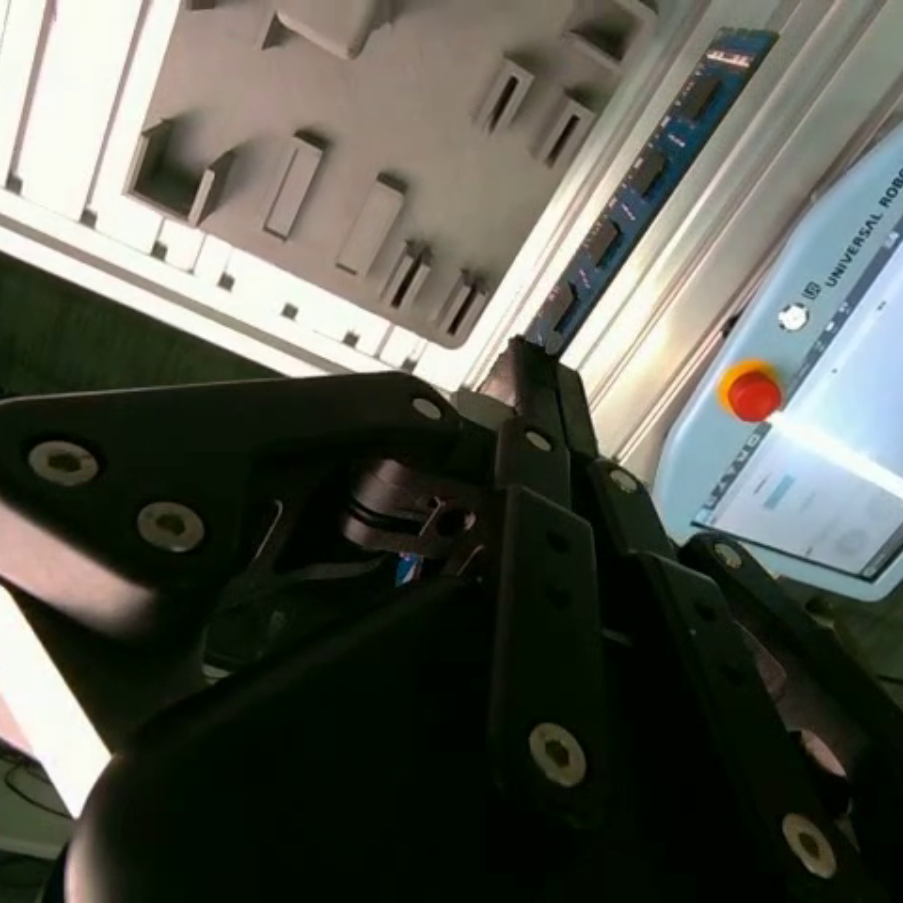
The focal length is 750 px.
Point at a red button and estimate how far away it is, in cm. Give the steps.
Location: (755, 396)
Edges: (736, 414), (771, 378)
Size in pixels = √((771 − 736)² + (414 − 378)²) = 50 px
Physical size ≈ 2.9 cm
Depth = focal length × physical size / size in pixels = 750 × 2.9 / 50 = 43.5 cm
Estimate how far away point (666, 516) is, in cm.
50.4
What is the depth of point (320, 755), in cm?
6.2
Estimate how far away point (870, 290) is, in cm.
42.8
